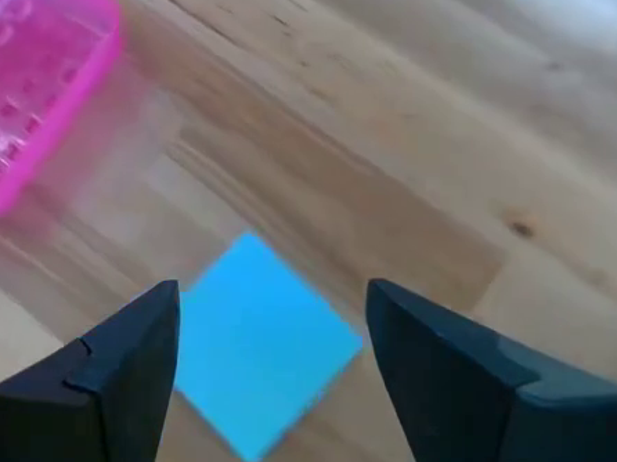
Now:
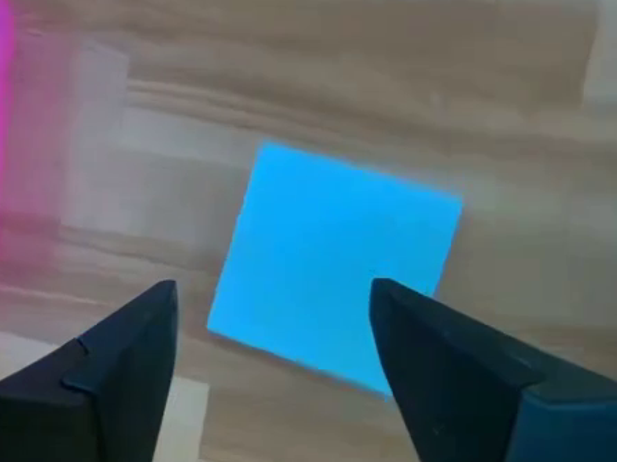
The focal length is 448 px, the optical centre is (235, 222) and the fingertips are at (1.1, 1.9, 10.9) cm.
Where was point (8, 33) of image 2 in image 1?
[112, 59]
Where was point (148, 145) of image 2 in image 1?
[164, 189]
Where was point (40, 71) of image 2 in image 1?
[117, 97]
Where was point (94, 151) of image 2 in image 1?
[123, 173]
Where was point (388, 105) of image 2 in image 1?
[343, 248]
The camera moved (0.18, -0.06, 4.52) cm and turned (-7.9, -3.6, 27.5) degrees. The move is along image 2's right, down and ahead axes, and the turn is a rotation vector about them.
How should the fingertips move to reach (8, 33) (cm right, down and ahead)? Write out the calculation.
In image 1: (112, 59)
Lens distortion: small
Corrected for the turn = (112, 59) rotated by (7.9, 3.6, -27.5) degrees = (58, 65)
Shift in x = 58 - 8 = 50 px
Pixels from centre = 58 - 235 = -177 px
Depth = (focal length * move right - pixels from centre * move ahead) / shift = (448 * 0.18 - (-177) * 4.52) / 50 = (80.64 - (-800.04)) / 50 = 880.68 / 50 = 17.6 cm
Right of the camera = (x - centre x) * depth / focal length = (8 - 235) * 17.6 / 448 = -8.9 cm
Down from the camera = (y - centre y) * depth / focal length = (33 - 222) * 17.6 / 448 = -7.4 cm
Offset = (right, down, depth) - fingertips = (-8.9, -7.4, 17.6) - (1.1, 1.9, 10.9) = (-10.0, -9.3, 6.7) cm
Would closing now pinch that exact spot? no
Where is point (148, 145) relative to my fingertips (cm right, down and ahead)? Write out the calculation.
In image 1: (164, 189)
Lens distortion: small
Corrected for the turn = (164, 189) rotated by (7.9, 3.6, -27.5) degrees = (169, 159)
Shift in x = 169 - 148 = 21 px
Pixels from centre = 169 - 235 = -66 px
Depth = (focal length * move right - pixels from centre * move ahead) / shift = (448 * 0.18 - (-66) * 4.52) / 21 = (80.64 - (-298.32)) / 21 = 378.96 / 21 = 18.0 cm
Right of the camera = (x - centre x) * depth / focal length = (148 - 235) * 18.0 / 448 = -3.5 cm
Down from the camera = (y - centre y) * depth / focal length = (145 - 222) * 18.0 / 448 = -3.1 cm
Offset = (right, down, depth) - fingertips = (-3.5, -3.1, 18.0) - (1.1, 1.9, 10.9) = (-4.6, -5.0, 7.1) cm
Would closing now pinch that exact spot? no
